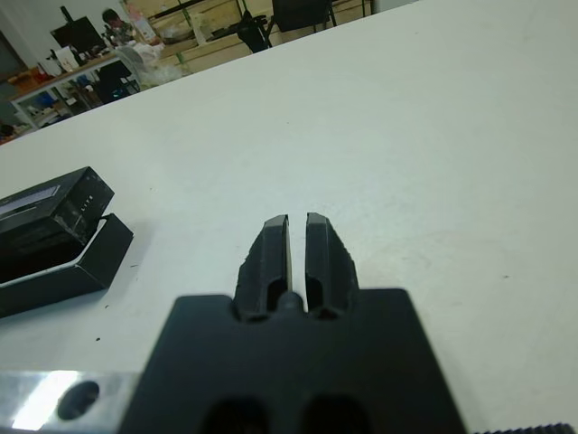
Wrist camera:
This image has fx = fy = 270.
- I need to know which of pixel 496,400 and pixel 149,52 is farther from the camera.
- Pixel 149,52 is deeper.
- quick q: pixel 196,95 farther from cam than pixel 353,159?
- yes
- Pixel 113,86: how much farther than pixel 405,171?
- 323.6 cm more distance.
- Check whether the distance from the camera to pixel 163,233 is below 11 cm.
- no
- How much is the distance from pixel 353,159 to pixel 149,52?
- Looks like 323.3 cm.
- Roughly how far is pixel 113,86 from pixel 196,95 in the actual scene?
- That's roughly 403.6 cm.
